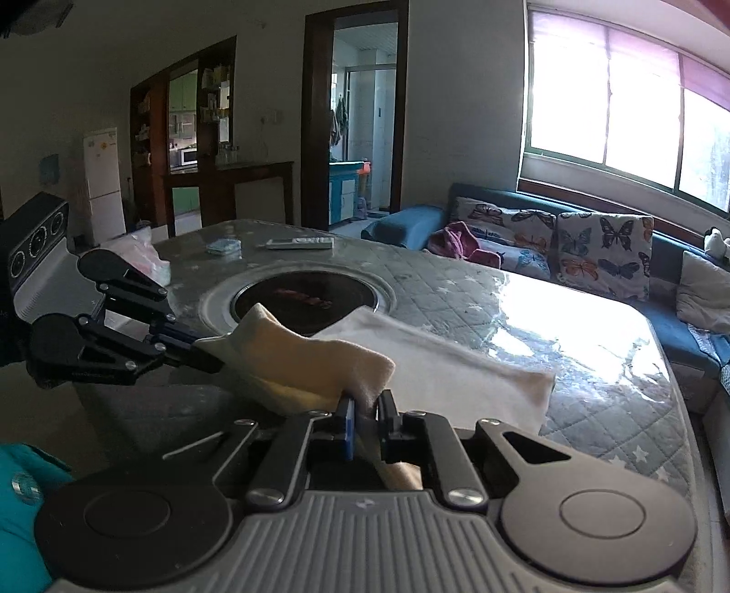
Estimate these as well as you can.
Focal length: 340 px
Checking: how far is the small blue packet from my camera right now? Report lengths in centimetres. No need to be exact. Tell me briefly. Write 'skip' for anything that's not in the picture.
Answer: 73 cm or so.
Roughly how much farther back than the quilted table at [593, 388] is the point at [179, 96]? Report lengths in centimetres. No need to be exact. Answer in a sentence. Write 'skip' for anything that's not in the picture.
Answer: The point at [179, 96] sits 316 cm further back.
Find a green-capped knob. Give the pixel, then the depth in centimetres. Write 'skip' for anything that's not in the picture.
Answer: skip
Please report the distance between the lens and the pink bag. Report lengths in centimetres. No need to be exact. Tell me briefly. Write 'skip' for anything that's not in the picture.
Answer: Estimated at 53 cm.
